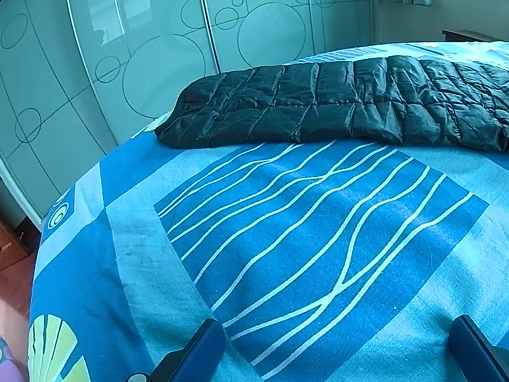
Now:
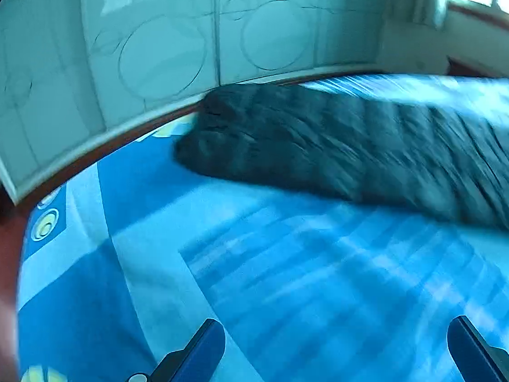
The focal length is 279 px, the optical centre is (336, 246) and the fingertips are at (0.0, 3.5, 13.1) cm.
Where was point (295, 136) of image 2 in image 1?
[253, 103]
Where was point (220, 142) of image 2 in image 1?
[192, 121]
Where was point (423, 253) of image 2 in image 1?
[369, 174]
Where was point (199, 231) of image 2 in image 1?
[170, 188]
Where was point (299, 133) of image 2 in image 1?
[257, 100]
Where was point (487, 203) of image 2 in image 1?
[437, 122]
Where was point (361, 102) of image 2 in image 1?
[315, 65]
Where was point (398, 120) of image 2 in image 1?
[352, 72]
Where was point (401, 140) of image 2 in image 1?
[351, 87]
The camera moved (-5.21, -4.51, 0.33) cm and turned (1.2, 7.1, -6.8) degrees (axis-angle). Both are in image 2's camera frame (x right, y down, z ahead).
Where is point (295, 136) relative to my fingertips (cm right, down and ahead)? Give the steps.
In image 1: (253, 103)
Lens distortion: too large to triangulate
Estimated depth: about 20.6 cm
Right of the camera: about -3.2 cm
Down from the camera: about -8.6 cm
From the fingertips = (right, down, depth) - fingertips = (-3.2, -8.6, 20.6) - (0.0, 3.5, 13.1) = (-3.2, -12.1, 7.5) cm
If I closed now, would that point be between the fingertips? no
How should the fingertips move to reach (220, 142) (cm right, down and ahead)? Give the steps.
In image 1: (192, 121)
Lens distortion: too large to triangulate
Estimated depth: about 19.3 cm
Right of the camera: about -9.1 cm
Down from the camera: about -8.1 cm
From the fingertips = (right, down, depth) - fingertips = (-9.1, -8.1, 19.3) - (0.0, 3.5, 13.1) = (-9.1, -11.6, 6.2) cm
If I closed now, would that point be between the fingertips? no
